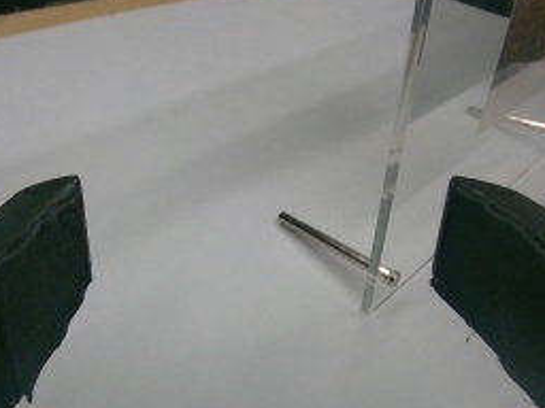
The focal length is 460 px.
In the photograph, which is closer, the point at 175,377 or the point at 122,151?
the point at 175,377

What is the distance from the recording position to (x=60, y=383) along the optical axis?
162mm

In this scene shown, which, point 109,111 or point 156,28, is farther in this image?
point 156,28

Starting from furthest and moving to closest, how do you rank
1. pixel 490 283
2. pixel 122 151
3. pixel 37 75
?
pixel 37 75 > pixel 122 151 > pixel 490 283

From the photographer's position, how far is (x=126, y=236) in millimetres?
224

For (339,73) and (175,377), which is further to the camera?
(339,73)

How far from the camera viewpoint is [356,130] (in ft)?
1.103

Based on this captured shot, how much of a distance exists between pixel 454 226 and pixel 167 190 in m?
0.187

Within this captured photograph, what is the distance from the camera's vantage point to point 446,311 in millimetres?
219

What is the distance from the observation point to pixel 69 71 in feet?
1.136

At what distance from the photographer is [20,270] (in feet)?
0.227

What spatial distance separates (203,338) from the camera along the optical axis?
0.612 ft

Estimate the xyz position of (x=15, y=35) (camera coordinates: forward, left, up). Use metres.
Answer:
(0.418, 0.240, 0.158)

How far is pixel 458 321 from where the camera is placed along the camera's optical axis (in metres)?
0.215

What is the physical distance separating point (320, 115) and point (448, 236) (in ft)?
0.844

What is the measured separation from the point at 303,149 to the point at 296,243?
8.8 cm

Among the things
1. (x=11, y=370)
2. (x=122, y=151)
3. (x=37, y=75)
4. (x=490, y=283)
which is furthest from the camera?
(x=37, y=75)

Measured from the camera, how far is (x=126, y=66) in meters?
0.366

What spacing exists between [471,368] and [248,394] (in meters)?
0.096

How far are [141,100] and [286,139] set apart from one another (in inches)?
4.23

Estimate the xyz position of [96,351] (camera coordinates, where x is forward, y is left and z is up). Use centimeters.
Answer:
(17.4, 6.9, -5.8)

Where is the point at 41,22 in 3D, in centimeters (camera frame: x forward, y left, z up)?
(44.9, 23.1, 18.2)

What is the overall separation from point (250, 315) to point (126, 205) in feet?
0.306
